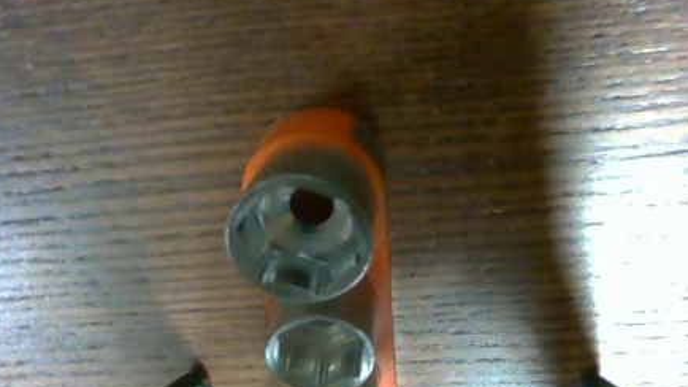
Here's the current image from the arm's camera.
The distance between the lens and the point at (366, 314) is 6.3 cm.
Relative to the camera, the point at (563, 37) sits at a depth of 6.4 cm.
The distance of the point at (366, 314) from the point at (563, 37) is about 4.3 cm.
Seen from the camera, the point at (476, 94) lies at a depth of 6.9 cm.
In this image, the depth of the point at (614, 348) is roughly 8.5 cm.
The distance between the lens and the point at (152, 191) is 8.0 cm.
